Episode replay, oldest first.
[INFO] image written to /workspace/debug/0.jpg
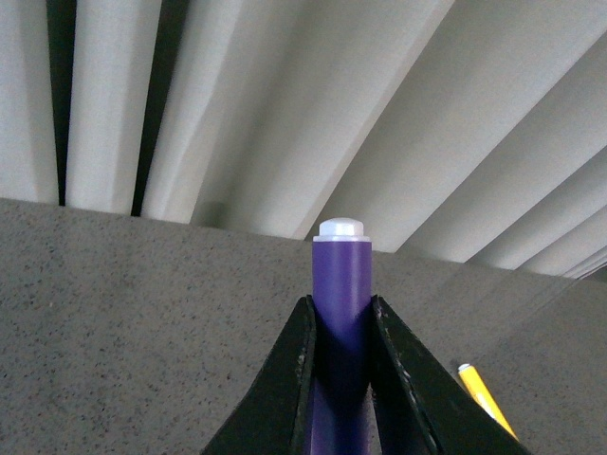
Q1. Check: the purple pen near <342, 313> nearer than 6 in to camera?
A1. yes

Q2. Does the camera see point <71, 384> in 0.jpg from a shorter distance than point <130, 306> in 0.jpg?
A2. yes

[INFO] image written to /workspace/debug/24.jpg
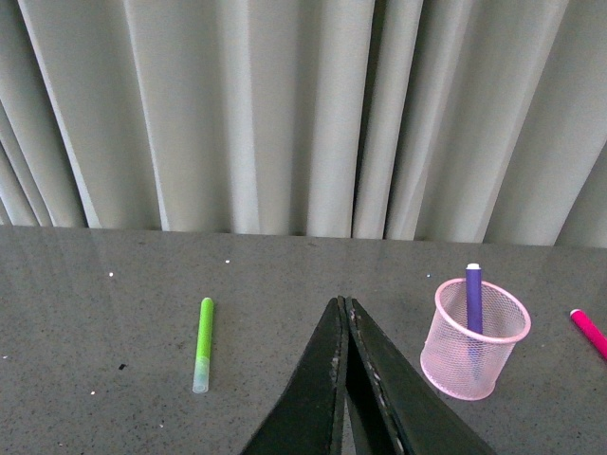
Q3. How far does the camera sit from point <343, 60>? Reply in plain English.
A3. Roughly 19.7 in.

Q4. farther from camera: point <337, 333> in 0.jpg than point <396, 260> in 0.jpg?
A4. no

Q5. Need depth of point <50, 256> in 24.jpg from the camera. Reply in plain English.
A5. It's 22.8 in away.

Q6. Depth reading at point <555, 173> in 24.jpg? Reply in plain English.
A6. It's about 24.2 in away.

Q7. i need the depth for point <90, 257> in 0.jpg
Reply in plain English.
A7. I'd say 11.6 in.

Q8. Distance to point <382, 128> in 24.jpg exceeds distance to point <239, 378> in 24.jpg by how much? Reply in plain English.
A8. Close to 6.0 in.

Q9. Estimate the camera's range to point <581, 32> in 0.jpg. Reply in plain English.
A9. It's about 11.4 in away.

